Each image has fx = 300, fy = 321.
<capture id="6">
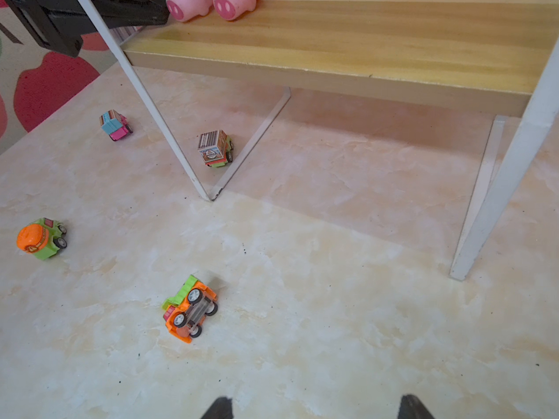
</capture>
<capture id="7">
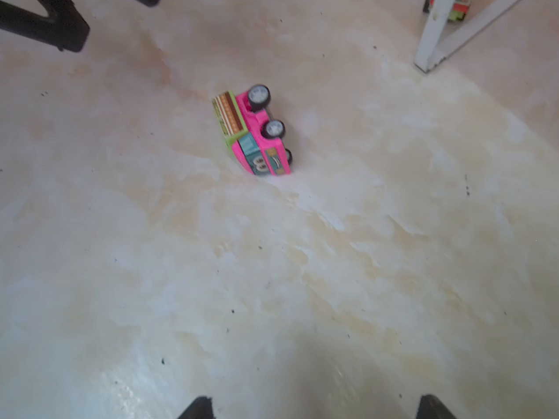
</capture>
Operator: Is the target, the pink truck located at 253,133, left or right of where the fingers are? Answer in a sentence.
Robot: From the hand's current position, the pink truck located at 253,133 is to the left.
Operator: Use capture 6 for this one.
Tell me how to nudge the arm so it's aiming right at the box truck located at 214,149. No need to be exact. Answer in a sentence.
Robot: The horizontal and vertical correction to target the box truck located at 214,149 is 5 in left and 1 in up.
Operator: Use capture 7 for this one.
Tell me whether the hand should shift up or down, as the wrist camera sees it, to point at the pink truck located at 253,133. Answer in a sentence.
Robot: In the camera picture, the jaws need to travel toward the pink truck located at 253,133 by going up.
